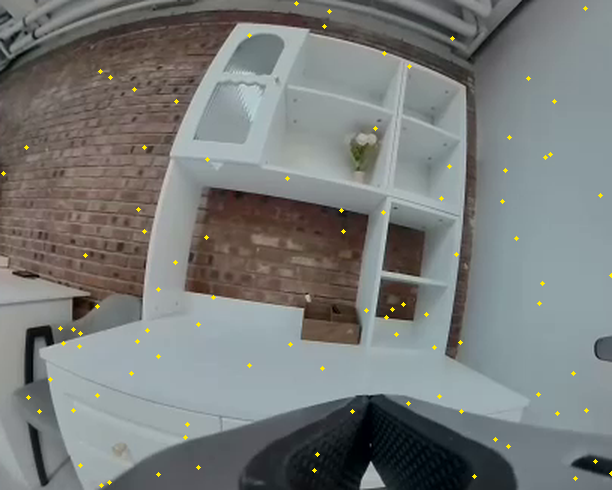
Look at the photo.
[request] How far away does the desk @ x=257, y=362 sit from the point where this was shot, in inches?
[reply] That's 18.4 inches.
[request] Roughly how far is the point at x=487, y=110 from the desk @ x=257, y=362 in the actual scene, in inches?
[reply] ~65.1 inches
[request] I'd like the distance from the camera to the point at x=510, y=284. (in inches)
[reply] 26.8 inches.
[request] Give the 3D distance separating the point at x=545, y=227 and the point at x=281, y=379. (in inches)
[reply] Somewhere around 39.6 inches.
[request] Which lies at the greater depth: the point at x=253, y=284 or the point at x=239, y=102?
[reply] The point at x=253, y=284 is the farther one.
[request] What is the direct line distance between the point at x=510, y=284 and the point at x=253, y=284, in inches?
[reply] Approximately 42.7 inches.
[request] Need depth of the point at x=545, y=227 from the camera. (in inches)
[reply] Around 22.1 inches.
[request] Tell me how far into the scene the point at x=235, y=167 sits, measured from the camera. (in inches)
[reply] Estimated at 28.9 inches.
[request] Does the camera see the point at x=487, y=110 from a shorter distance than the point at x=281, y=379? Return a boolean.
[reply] False
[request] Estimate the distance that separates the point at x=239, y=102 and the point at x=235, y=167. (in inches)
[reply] I'd say 8.9 inches.
